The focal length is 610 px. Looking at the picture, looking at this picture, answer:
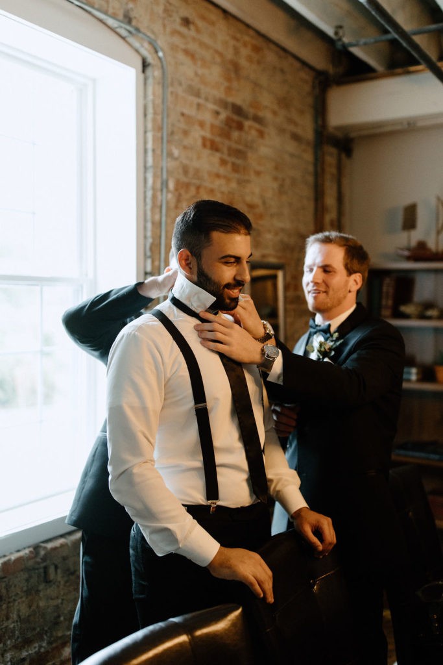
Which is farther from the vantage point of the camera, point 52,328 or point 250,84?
point 250,84

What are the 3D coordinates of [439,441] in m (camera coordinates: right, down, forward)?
(1.68, 0.84, 4.68)

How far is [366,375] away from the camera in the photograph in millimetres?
2221

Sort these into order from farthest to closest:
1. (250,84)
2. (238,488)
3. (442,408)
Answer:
1. (442,408)
2. (250,84)
3. (238,488)

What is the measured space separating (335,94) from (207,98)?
166 centimetres

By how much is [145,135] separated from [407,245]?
2.77 meters

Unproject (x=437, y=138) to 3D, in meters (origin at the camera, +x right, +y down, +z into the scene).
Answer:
(1.73, -1.56, 4.87)

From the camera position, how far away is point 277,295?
4336 millimetres

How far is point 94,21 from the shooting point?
2.84 meters

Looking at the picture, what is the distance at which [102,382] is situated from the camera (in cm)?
322

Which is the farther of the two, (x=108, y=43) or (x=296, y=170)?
(x=296, y=170)

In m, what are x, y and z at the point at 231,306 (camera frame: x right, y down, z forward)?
(0.03, -0.08, 1.89)

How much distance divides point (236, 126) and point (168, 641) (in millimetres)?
3159

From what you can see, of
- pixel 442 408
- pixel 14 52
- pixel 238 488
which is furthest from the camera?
pixel 442 408

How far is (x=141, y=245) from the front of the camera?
10.3 feet

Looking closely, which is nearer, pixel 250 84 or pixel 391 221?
pixel 250 84

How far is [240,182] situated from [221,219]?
2173 millimetres

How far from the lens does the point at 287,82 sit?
4359 millimetres

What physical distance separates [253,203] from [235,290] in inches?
90.5

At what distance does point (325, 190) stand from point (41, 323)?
2805 millimetres

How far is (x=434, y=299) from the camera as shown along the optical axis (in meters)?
4.81

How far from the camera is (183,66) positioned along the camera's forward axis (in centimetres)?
335

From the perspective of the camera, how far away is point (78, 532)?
2889 mm
